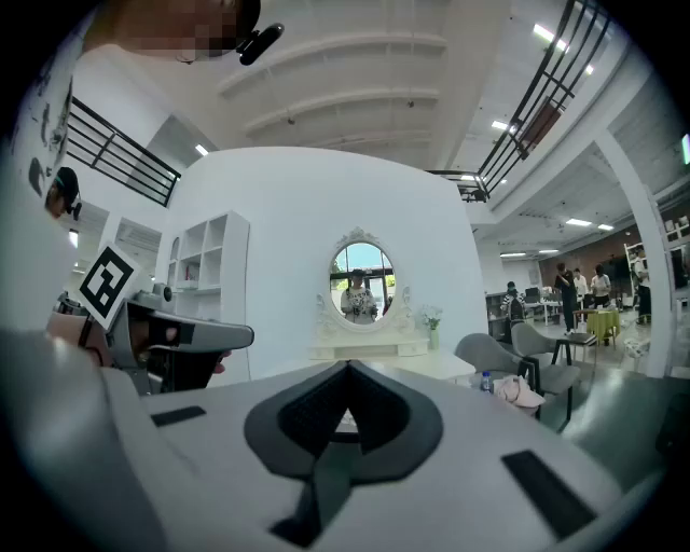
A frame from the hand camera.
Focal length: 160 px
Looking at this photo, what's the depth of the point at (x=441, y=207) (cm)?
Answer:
112.6 cm.
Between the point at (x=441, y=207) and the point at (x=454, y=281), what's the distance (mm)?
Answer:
593 mm.
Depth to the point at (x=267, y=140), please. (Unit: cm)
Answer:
347.2 cm.
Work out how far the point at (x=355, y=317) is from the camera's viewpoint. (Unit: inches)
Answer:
41.8 in.
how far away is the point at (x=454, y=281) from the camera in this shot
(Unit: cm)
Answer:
103.4 cm.
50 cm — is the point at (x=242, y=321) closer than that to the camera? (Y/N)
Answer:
N.
